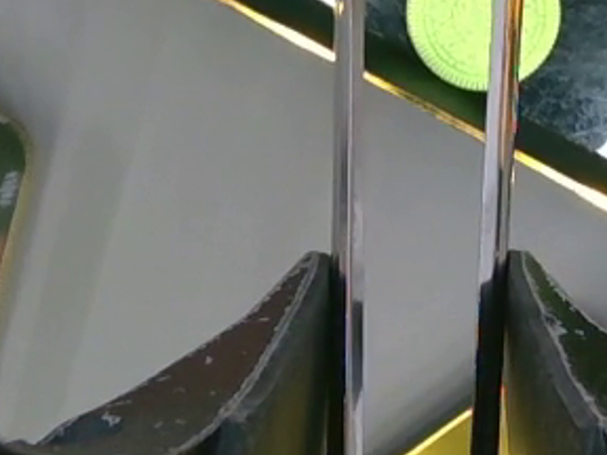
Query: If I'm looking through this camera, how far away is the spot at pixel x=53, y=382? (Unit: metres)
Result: Looks like 0.298 metres.
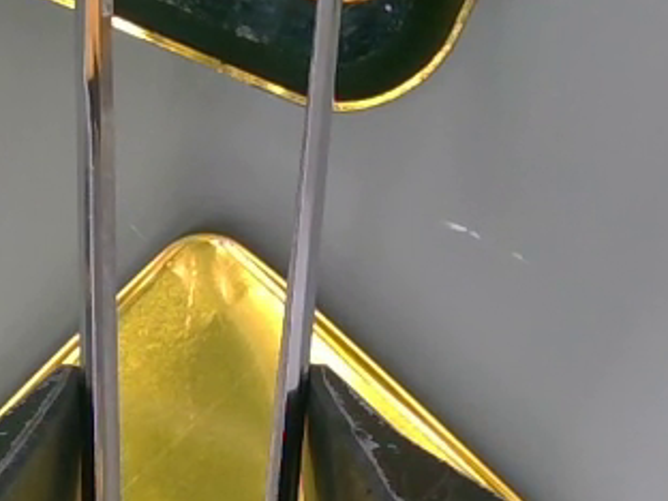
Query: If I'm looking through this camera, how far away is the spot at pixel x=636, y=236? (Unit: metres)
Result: Looks like 0.258 metres.
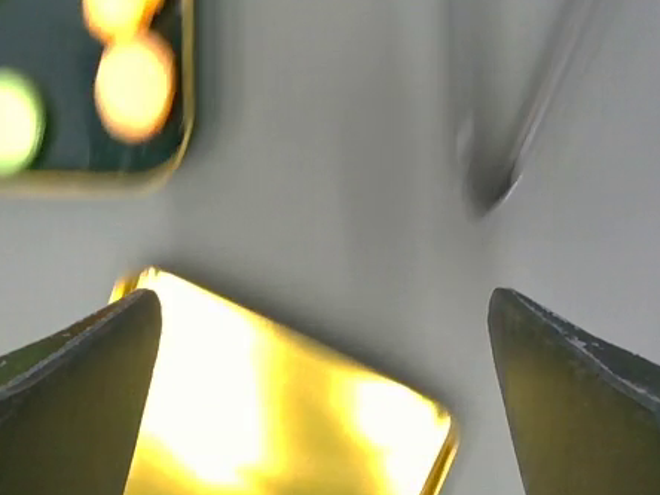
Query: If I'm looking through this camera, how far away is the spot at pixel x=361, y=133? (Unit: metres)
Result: Looks like 0.254 metres.
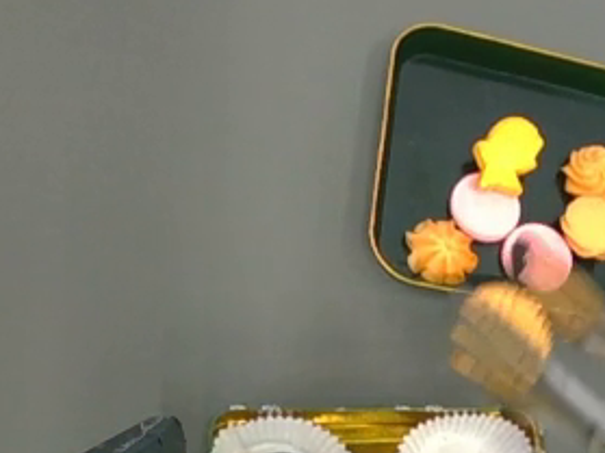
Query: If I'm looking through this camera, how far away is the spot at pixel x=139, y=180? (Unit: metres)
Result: Looks like 0.508 metres.
